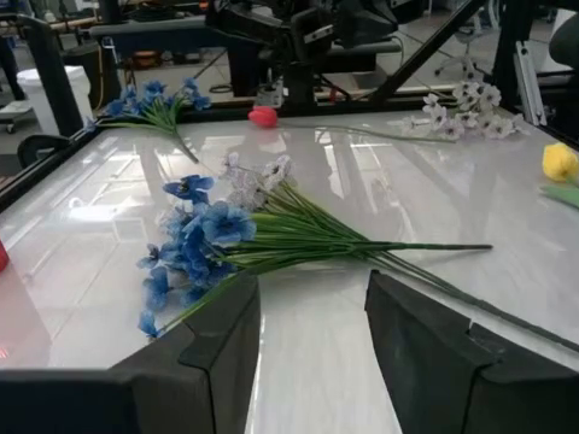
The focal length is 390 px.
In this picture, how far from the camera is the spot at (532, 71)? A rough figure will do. The depth is 64 centimetres.
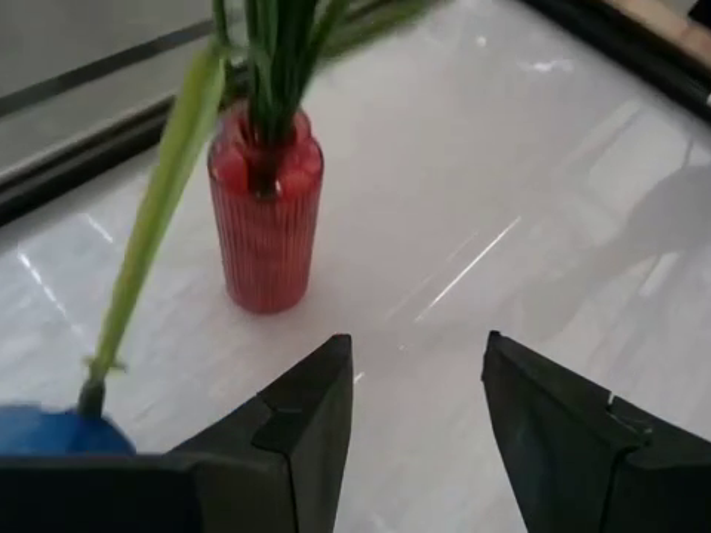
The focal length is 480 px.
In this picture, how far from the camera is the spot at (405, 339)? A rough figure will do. The depth is 30 centimetres.
